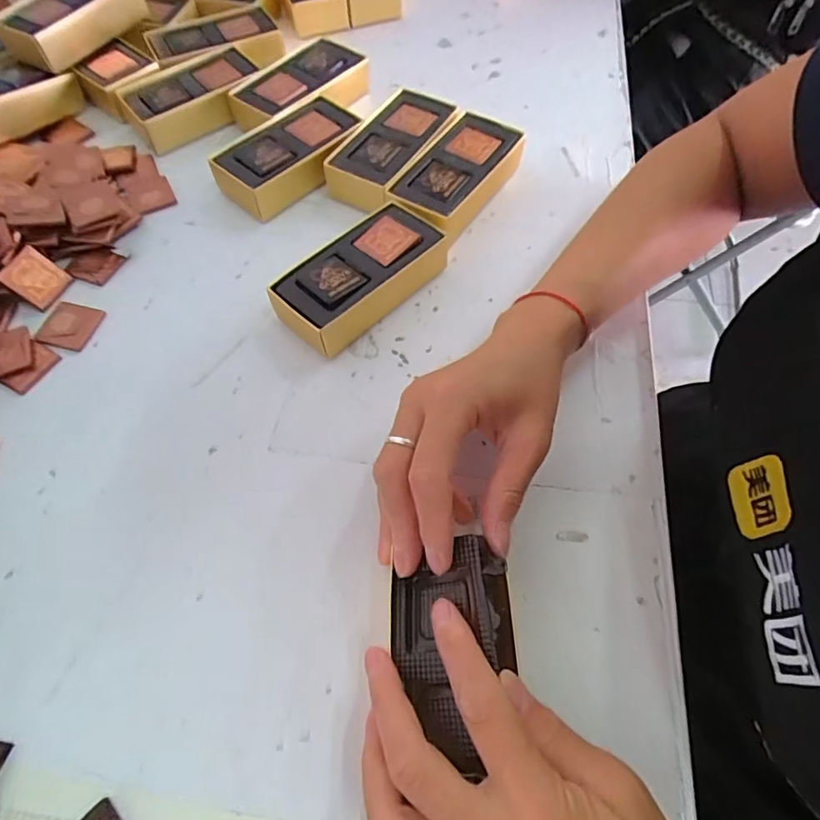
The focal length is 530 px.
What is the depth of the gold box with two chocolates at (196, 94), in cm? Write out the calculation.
Edges: (133, 126), (258, 68)
Actual span ≈ 11.8 cm
Apparent span = sqrt((258 - 133)^2 + (126 - 68)^2) = 138 px
Depth = focal length * actual span / apparent span = 530 * 11.8 / 138 = 45.3 cm
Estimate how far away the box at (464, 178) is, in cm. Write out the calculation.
Edges: (501, 122), (419, 216)
Actual span ≈ 9.5 cm
Apparent span = sqrt((501 - 419)^2 + (216 - 122)^2) = 125 px
Depth = focal length * actual span / apparent span = 530 * 9.5 / 125 = 40.3 cm
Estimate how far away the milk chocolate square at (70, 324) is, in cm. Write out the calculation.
Edges: (34, 338), (105, 312)
Actual span ≈ 5.1 cm
Apparent span = sqrt((105 - 34)^2 + (338 - 312)^2) = 76 px
Depth = focal length * actual span / apparent span = 530 * 5.1 / 76 = 35.6 cm
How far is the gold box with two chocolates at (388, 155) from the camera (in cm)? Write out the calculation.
Edges: (425, 94), (340, 201)
Actual span ≈ 10.9 cm
Apparent span = sqrt((425 - 340)^2 + (201 - 94)^2) = 137 px
Depth = focal length * actual span / apparent span = 530 * 10.9 / 137 = 42.2 cm
